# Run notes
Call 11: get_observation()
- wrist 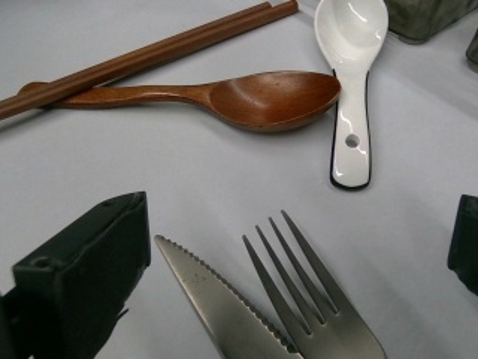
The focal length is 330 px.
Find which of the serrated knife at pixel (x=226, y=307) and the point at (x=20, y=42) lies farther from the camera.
the point at (x=20, y=42)
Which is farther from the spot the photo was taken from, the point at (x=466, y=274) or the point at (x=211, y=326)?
the point at (x=211, y=326)
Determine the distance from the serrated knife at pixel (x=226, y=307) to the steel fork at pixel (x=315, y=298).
about 32 millimeters
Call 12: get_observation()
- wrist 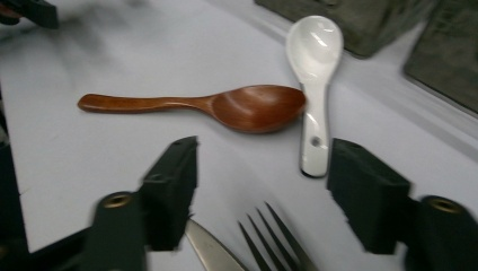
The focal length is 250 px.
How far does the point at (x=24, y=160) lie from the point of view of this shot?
about 185 millimeters
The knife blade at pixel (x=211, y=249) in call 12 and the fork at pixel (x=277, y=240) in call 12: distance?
about 35 millimeters
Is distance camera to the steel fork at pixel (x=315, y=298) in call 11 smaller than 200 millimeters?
yes
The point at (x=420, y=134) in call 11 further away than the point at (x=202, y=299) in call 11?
yes
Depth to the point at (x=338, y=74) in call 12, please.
about 190 millimeters
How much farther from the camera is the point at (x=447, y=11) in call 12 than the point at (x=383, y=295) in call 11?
28 millimeters
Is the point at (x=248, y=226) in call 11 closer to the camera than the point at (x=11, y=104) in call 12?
yes
